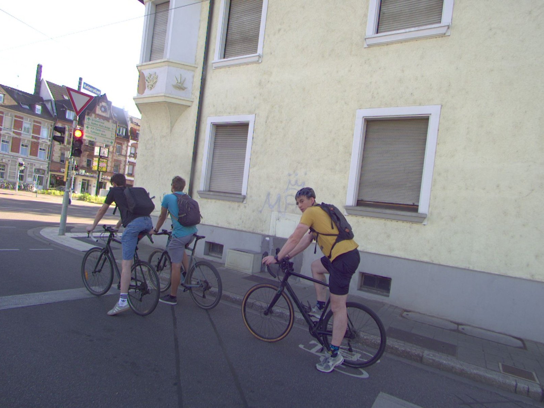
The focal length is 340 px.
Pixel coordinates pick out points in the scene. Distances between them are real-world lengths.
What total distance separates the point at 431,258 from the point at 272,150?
399 cm

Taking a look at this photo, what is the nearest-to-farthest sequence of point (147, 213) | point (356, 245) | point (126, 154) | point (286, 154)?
point (356, 245) → point (147, 213) → point (286, 154) → point (126, 154)

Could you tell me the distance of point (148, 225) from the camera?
14.4ft

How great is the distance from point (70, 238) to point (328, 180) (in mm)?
7745

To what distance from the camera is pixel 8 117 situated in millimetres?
48917

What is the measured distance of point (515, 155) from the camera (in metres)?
5.56

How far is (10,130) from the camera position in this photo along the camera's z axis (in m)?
49.3

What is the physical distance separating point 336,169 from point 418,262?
7.70 ft

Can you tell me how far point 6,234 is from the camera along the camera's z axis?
9.06 metres

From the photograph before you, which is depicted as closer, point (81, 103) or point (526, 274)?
point (526, 274)

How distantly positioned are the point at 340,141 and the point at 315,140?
566 millimetres

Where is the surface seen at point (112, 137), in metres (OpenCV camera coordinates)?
(-5.26, -2.11, 11.03)

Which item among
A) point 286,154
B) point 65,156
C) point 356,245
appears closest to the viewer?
point 356,245

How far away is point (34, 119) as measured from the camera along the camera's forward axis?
51.7m

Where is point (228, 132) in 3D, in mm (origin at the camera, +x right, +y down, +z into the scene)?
(-1121, -1794, 8768)

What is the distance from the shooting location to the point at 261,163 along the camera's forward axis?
7985mm

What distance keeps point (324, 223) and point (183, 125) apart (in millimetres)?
6868

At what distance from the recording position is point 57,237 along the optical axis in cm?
966

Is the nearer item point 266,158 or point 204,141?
point 266,158

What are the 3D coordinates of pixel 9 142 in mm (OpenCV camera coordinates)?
(-38932, -8708, 49172)

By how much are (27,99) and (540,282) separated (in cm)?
6733

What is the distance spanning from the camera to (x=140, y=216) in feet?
14.3
